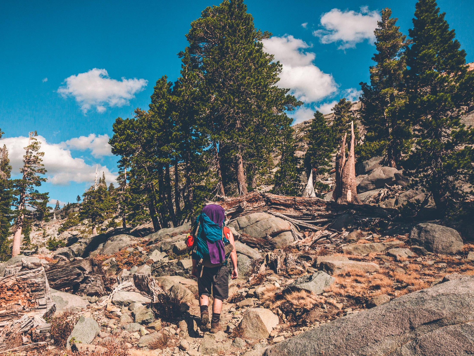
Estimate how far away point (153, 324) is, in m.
5.496
